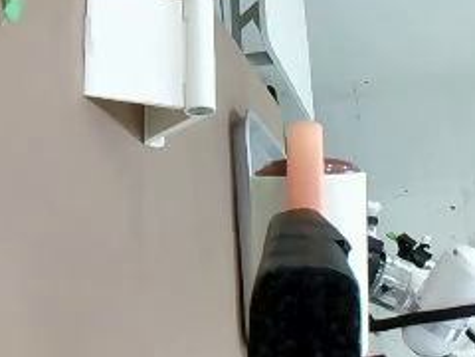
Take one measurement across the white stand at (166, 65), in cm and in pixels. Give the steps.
Real span ≈ 10.7 cm
Edge pixels: (86, 63), (215, 67)
Span in the image = √((215 − 86)² + (67 − 63)²) = 129 px
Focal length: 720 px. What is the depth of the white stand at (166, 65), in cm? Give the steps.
Distance from the camera = focal length × real span ÷ span in the image = 720 × 10.7 ÷ 129 = 59.7 cm
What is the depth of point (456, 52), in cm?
391.2
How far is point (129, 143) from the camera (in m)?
0.635
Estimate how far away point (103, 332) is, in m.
0.544
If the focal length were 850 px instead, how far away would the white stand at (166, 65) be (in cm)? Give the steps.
Distance from the camera = focal length × real span ÷ span in the image = 850 × 10.7 ÷ 129 = 70.5 cm
